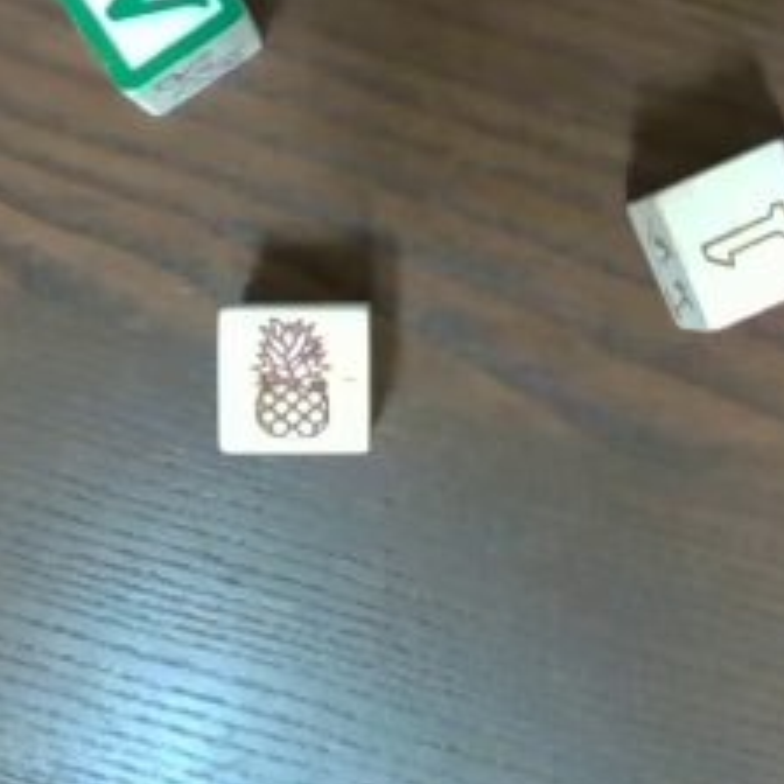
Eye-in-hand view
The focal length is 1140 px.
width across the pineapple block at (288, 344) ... 3.0 cm
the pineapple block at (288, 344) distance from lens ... 22.8 cm
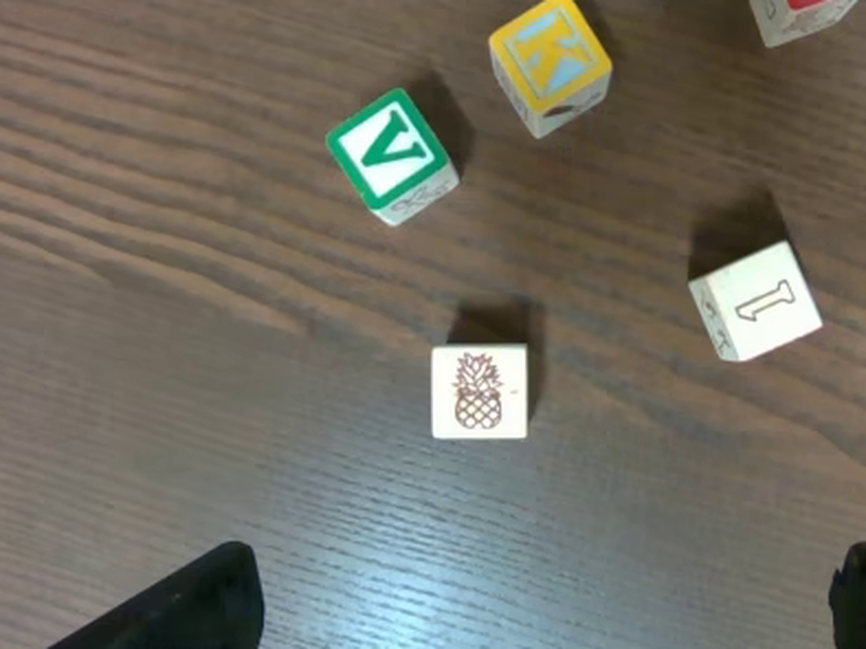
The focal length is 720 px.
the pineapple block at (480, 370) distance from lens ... 22.8 cm
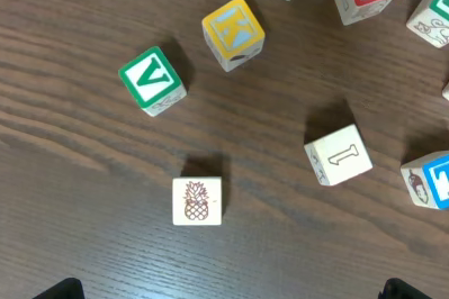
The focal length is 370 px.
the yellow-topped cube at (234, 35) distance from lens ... 22.8 cm
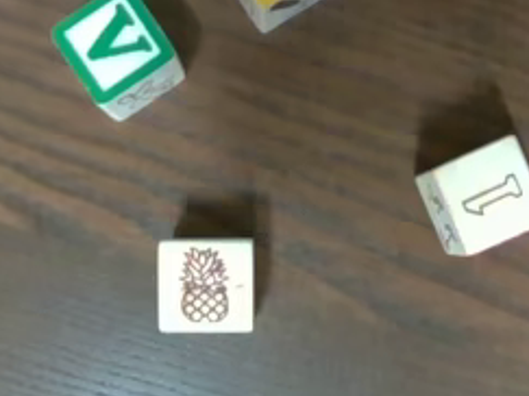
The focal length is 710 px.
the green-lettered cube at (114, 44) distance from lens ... 22.5 cm
